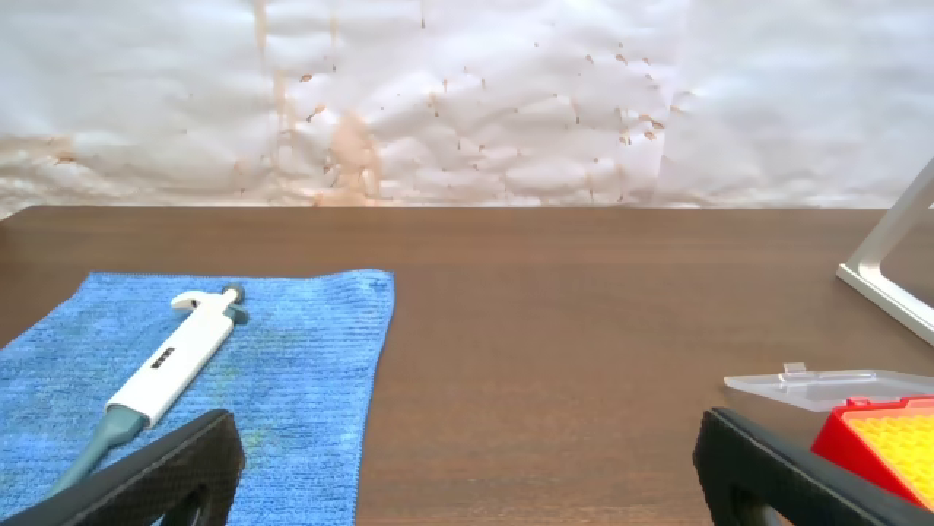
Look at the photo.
Input: Side of the cloth at column 286, row 374 with respect to the end effector: left or right?
Output: Looks like left.
Input: Would the gripper still be short of the cloth at column 286, row 374 after advancing 10in in the direction it points? Write 1 for yes and 0 for no.
Output: 0
